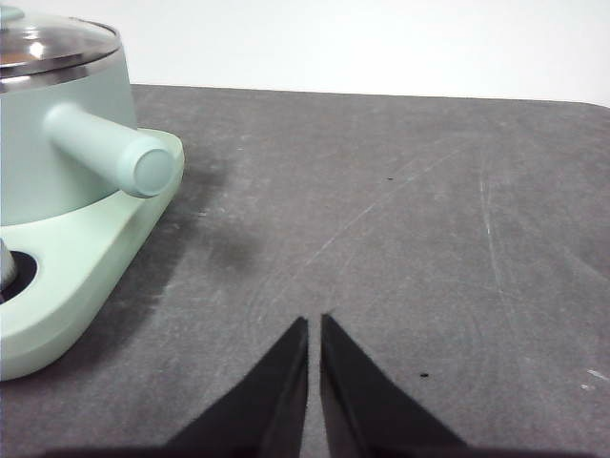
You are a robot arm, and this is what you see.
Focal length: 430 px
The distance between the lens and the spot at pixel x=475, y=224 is 38.7 centimeters.
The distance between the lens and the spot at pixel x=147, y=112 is 59.2 centimeters.
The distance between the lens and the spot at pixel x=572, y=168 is 49.1 centimeters.
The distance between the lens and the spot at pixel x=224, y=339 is 26.8 centimeters.
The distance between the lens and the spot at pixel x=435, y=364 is 25.8 centimeters.
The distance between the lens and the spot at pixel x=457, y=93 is 68.7 centimeters.
